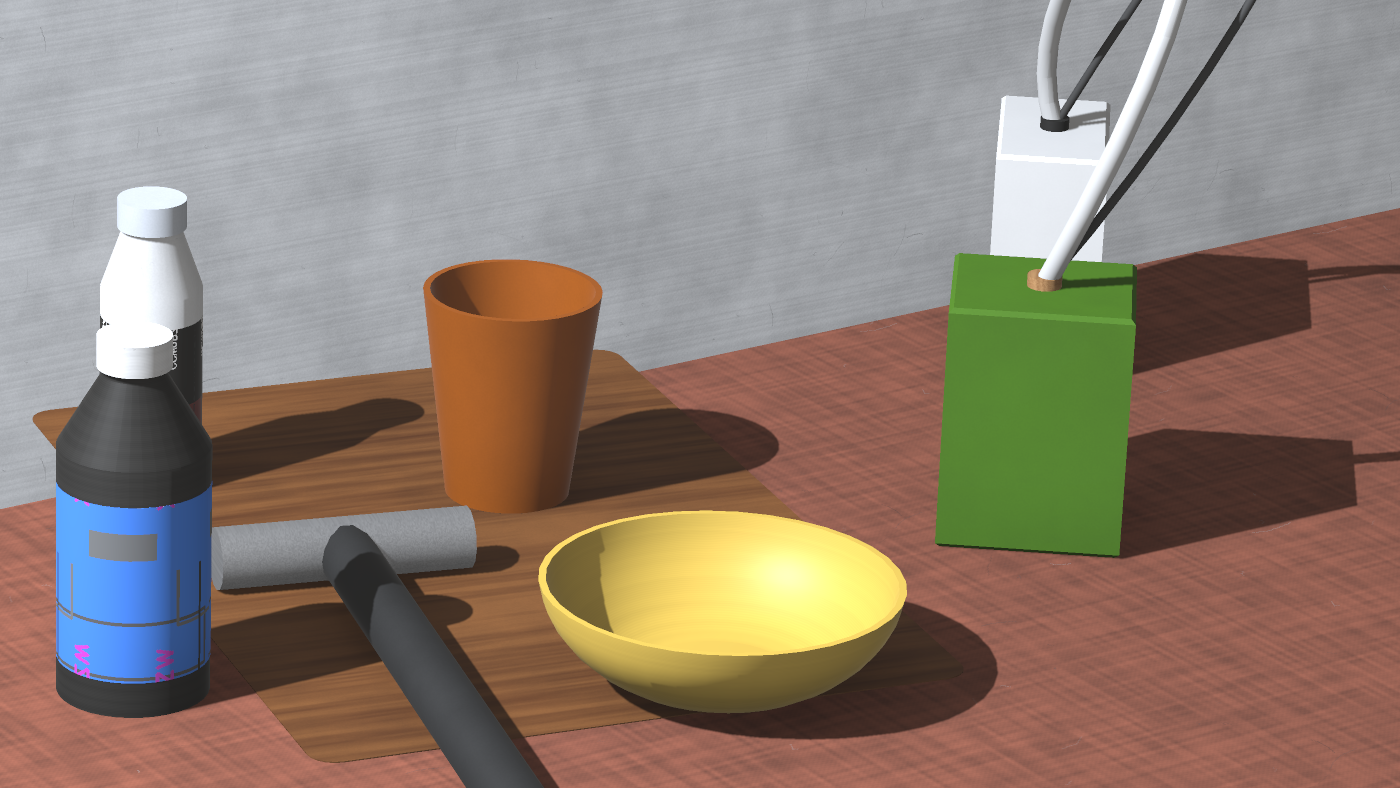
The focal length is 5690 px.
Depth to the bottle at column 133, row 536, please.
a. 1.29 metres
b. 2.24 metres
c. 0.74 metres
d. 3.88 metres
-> b
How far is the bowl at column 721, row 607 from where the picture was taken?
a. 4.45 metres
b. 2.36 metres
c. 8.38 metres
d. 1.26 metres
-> b
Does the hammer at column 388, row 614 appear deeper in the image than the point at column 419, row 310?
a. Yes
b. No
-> b
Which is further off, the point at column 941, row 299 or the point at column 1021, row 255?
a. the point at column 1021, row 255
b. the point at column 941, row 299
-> b
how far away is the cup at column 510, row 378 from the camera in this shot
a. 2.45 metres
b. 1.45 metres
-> a
